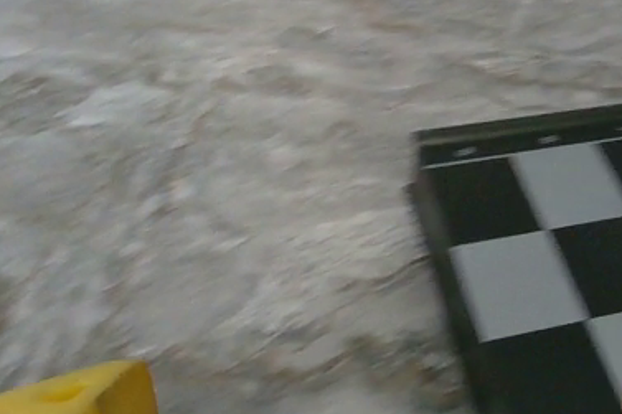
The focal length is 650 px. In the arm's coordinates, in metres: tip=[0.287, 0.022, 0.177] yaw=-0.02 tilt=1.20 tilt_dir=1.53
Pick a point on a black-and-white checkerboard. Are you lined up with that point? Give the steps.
Black-and-white checkerboard: pixel (598, 236)
Spot straight below the gripper: below the picture
Error right in the picture ≈ 0.090 m
Error up in the picture ≈ 0.111 m
Picture right, in the arm's axes = (cos(yaw), sin(yaw)) = (cos(-0.02), sin(-0.02)) = (1.000, -0.020)
Picture up, in the arm's axes = (-sin(yaw), cos(yaw)) = (0.020, 1.000)
Move = error right × picture right + error up × picture up = 0.090 × (1.000, -0.020) + 0.111 × (0.020, 1.000) = (0.092, 0.109) m
Goal = tip + move = (0.287, 0.022) + (0.092, 0.109) = (0.379, 0.131) m
Length of the move = √(0.092² + 0.109²) = 0.143 m
Lined up (within 0.02 m)? 0.143 ≥ 0.02, so no
